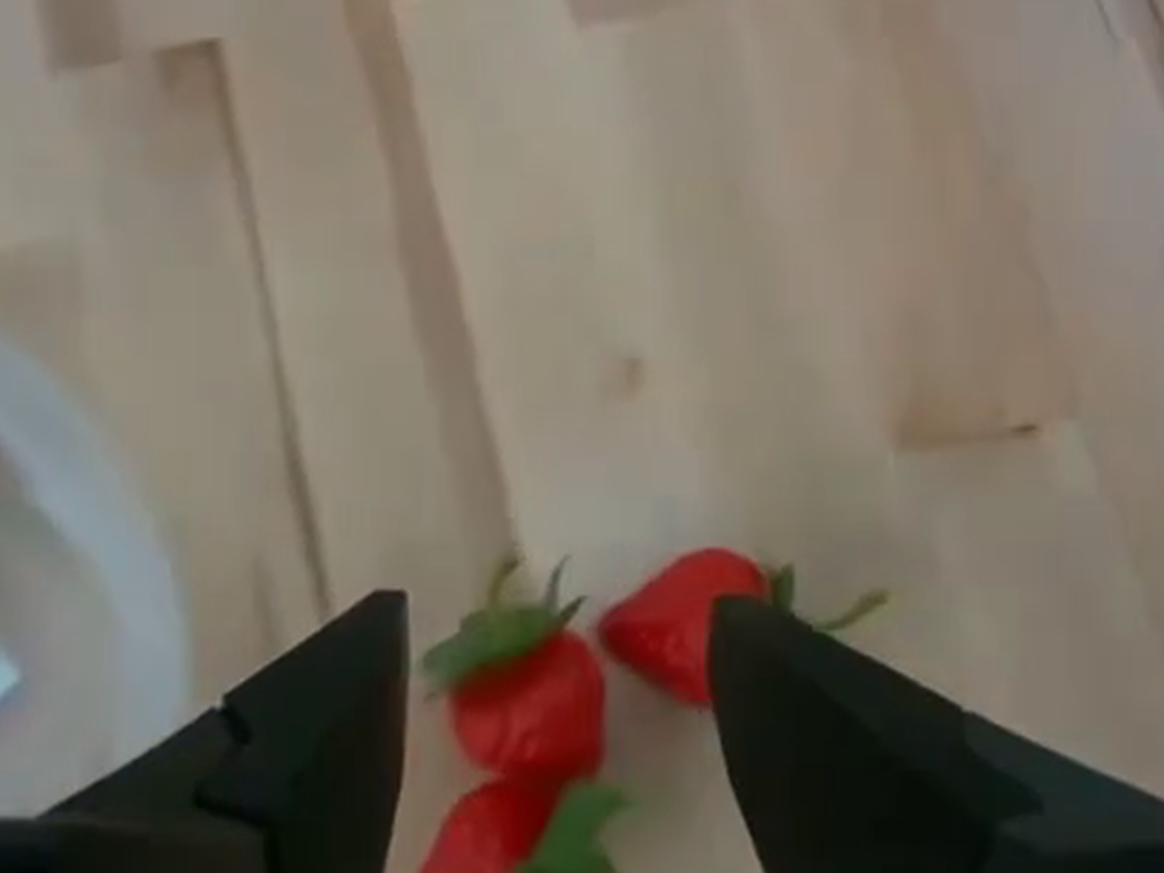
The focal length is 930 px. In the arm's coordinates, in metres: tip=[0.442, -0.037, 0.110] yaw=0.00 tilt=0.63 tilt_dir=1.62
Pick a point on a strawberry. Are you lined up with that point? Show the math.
Strawberry: pixel (516, 665)
Going straight down, the gripper lands at: (548, 668)
Error right in the picture ≈ -0.006 m
Error up in the picture ≈ 0.000 m
Picture right, in the arm's axes = (cos(yaw), sin(yaw)) = (cos(0.00), sin(0.00)) = (1.000, 0.000)
Picture up, in the arm's axes = (-sin(yaw), cos(yaw)) = (0.000, 1.000)
Move = error right × picture right + error up × picture up = -0.006 × (1.000, 0.000) + 0.000 × (0.000, 1.000) = (-0.006, 0.000) m
Target = tip + move = (0.442, -0.037) + (-0.006, 0.000) = (0.436, -0.037) m
Length of the move = √((-0.006)² + 0.000²) = 0.006 m
Lined up (within 0.02 m)? 0.006 < 0.02, so yes
